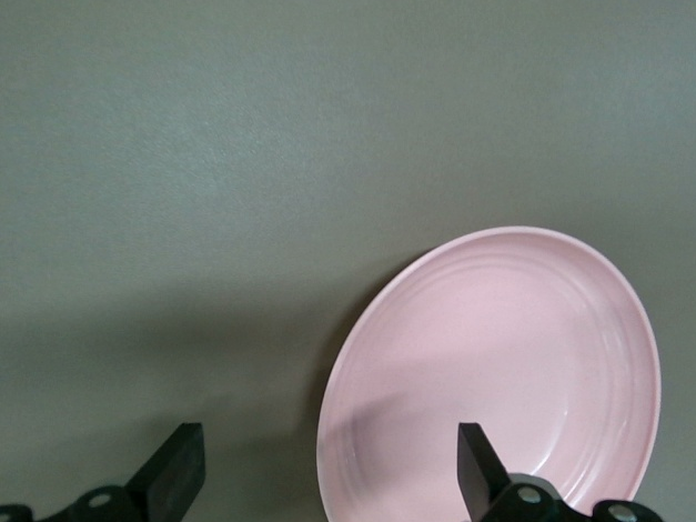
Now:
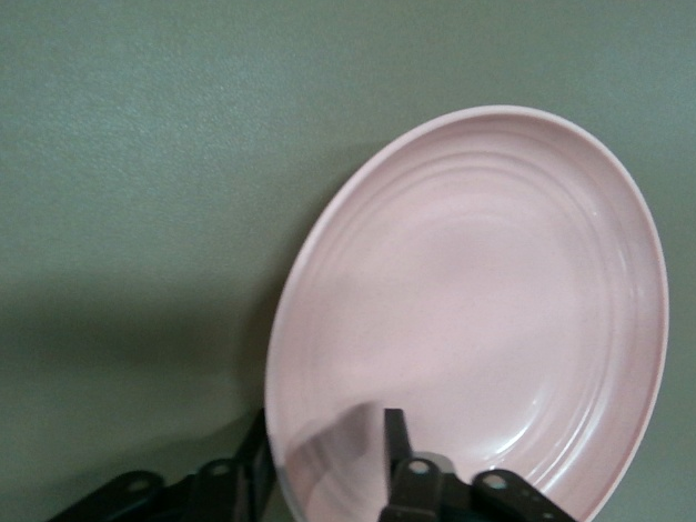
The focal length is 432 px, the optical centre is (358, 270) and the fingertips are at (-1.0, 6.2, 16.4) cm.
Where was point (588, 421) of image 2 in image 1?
[600, 451]
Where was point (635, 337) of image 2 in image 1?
[632, 392]
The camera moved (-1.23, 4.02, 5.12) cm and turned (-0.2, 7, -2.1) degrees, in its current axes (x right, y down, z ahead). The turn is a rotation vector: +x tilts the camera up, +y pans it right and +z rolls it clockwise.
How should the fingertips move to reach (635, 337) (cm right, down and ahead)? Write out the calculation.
Match in image 1: (632, 392)
Lens distortion: small
Corrected for the turn = (632, 392) rotated by (0.2, -7, 2.1) degrees = (559, 391)
Parallax in x = 559 - 635 = -76 px
Pixels from centre = 559 - 358 = 201 px
Depth = (focal length × move right - pixels from centre × move ahead) / parallax = (432 × (-1.23) - 201 × 5.12) / (-76) = (-531.36 - 1029.12) / (-76) = -1560.48 / (-76) = 20.5 cm
Right of the camera ≈ 13.3 cm
Down from the camera ≈ 3.2 cm
Offset = (right, down, depth) - fingertips = (13.3, 3.2, 20.5) - (-1.0, 6.2, 16.4) = (14.3, -3.0, 4.1) cm
If I closed now, would that point be between the fingertips? no
